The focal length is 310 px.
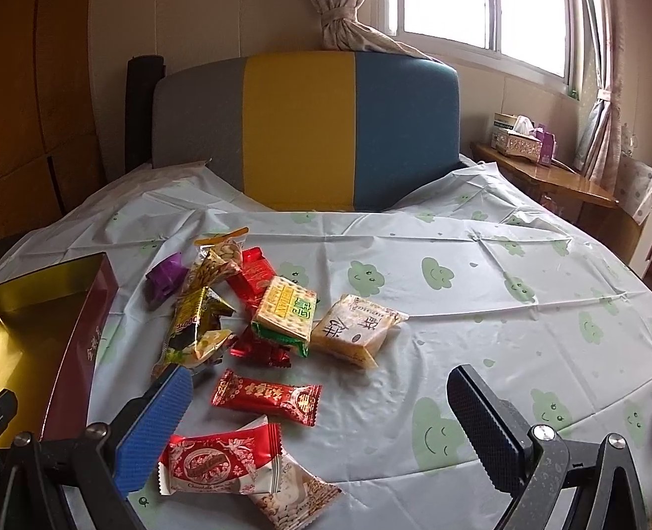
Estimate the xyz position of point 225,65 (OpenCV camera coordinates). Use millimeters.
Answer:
(-344, -695, 858)

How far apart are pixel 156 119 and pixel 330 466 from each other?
1177 millimetres

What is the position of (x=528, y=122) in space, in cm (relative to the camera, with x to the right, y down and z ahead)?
(80.7, -57.4, 92.3)

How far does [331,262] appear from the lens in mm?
392

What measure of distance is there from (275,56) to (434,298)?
37.29 inches

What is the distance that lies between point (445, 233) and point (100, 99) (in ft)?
5.266

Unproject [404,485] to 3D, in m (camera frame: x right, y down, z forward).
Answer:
(0.055, 0.149, 0.163)

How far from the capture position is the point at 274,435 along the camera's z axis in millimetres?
169

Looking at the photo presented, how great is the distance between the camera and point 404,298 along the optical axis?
0.339 m

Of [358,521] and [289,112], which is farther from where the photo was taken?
[289,112]

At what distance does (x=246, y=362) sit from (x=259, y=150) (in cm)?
84.6

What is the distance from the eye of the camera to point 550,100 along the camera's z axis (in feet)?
3.486

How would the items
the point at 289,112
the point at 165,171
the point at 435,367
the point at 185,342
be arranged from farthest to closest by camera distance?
1. the point at 289,112
2. the point at 165,171
3. the point at 435,367
4. the point at 185,342

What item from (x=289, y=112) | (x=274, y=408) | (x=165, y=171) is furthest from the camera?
(x=289, y=112)

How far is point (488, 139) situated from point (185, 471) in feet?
4.977

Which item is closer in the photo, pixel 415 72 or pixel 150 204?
pixel 150 204

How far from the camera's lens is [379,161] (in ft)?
3.125

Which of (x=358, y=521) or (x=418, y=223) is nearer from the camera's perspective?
(x=358, y=521)

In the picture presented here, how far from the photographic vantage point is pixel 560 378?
22.9cm

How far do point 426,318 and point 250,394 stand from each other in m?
0.197

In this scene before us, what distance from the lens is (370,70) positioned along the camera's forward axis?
855mm

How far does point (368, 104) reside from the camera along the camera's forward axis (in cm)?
88.7

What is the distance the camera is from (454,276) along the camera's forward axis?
37.6cm
